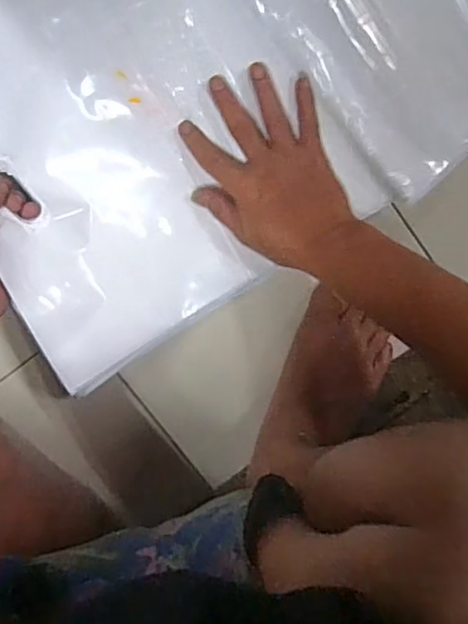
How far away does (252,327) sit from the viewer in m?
0.558

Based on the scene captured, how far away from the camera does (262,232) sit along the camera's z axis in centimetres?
45.6

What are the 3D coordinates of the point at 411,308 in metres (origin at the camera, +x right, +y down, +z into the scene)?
(0.121, -0.006, 0.414)

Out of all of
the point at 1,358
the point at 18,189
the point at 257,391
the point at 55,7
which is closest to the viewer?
the point at 55,7

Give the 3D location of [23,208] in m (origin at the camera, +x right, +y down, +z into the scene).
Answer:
(-0.177, -0.086, 0.455)

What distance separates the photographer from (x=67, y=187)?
470mm

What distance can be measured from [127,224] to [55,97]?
0.409 ft

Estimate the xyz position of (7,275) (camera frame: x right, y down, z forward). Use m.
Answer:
(-0.185, -0.030, 0.450)

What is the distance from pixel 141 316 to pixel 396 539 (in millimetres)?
300

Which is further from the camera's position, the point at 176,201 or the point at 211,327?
the point at 211,327

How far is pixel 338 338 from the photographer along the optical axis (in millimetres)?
539

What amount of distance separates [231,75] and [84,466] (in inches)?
15.29

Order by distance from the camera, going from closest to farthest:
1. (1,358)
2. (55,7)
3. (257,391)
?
(55,7)
(1,358)
(257,391)

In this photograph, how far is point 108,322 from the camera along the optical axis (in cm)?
49.0

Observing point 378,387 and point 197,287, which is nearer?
point 197,287

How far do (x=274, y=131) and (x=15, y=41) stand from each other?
0.741 ft

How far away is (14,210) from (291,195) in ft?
0.747

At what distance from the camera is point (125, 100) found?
0.455m

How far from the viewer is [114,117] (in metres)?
0.459

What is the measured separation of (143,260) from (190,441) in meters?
0.189

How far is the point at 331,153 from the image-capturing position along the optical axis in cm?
47.3

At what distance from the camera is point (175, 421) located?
22.47 inches

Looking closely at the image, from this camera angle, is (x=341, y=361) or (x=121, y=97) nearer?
(x=121, y=97)
